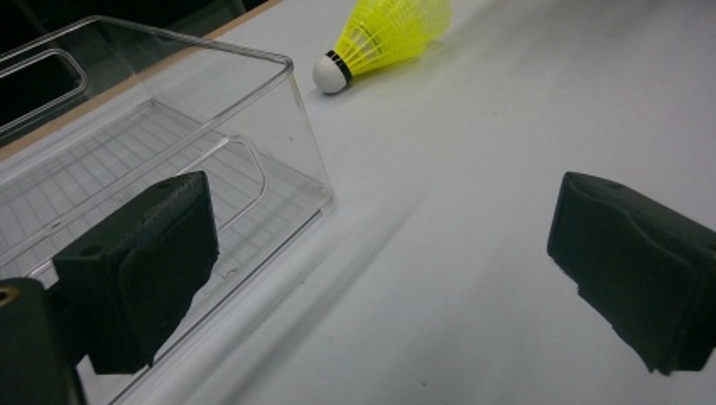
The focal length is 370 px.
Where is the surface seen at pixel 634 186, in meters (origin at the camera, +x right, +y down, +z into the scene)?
(0.127, -0.007, 0.168)

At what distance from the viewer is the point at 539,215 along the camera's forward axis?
6.59 inches

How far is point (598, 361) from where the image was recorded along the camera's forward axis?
0.397ft

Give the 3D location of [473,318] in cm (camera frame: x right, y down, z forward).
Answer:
(4.4, 4.4, 14.0)

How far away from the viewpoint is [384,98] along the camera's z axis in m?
0.263

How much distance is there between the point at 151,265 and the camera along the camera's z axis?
0.069 metres

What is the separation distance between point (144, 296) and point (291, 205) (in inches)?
4.93

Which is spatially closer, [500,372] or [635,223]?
[635,223]

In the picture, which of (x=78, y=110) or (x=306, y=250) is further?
(x=78, y=110)

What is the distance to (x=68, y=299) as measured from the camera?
0.061m

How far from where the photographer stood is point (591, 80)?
9.06 inches

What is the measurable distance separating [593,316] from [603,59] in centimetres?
19.3

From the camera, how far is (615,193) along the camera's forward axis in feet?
0.236

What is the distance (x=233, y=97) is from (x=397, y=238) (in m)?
0.120

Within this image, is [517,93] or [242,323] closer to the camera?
[242,323]

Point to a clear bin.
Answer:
[154, 161]

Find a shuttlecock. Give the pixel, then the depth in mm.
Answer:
(384,37), 269 mm

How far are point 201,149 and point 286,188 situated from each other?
0.054 metres

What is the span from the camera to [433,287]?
0.501 ft
